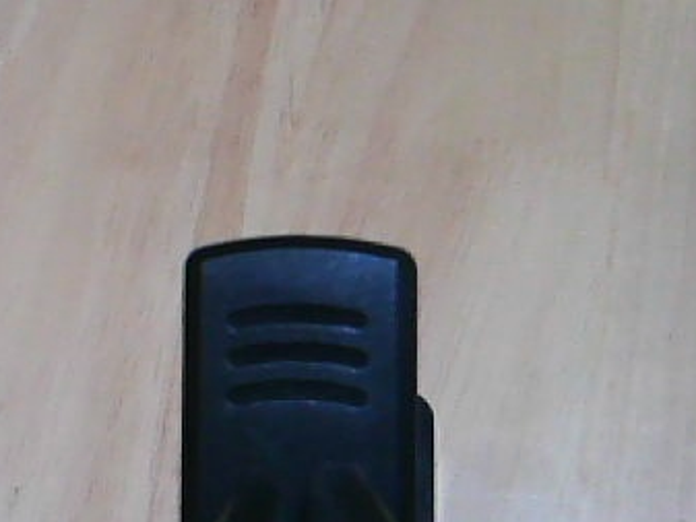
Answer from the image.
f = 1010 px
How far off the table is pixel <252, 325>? 8.5 cm.
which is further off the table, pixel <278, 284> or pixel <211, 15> Pixel <278, 284>.
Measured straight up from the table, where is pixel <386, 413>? 8.5 cm.
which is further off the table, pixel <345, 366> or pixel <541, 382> Pixel <345, 366>.
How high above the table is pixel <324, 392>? 8.5 cm.
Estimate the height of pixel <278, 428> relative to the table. 8.1 cm.
